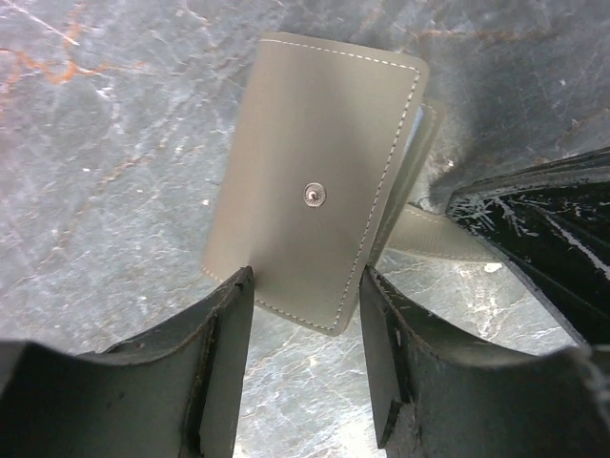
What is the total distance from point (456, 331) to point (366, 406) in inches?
4.98

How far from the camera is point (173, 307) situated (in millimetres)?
194

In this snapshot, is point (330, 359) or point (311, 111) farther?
point (330, 359)

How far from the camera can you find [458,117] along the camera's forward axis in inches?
6.15

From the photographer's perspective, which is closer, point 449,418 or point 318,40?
point 449,418

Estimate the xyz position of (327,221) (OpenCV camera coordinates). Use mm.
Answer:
(6, -3, 139)

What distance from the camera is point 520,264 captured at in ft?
0.415

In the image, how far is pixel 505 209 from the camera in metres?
0.125

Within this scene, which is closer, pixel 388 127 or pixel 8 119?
pixel 388 127

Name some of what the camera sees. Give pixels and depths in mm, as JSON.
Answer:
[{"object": "grey wallet", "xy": [305, 134], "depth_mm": 136}, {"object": "small metal snap", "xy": [315, 196], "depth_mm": 139}]

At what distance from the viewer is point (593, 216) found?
0.101 meters

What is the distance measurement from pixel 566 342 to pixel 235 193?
16.5 centimetres

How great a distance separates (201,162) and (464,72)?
0.397 ft

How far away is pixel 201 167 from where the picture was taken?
17.5cm

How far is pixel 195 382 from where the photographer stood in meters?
0.073

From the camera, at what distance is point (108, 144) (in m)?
0.179

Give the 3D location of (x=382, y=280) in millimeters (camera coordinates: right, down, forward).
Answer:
(25, 17, 130)

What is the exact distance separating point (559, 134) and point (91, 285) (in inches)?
9.24
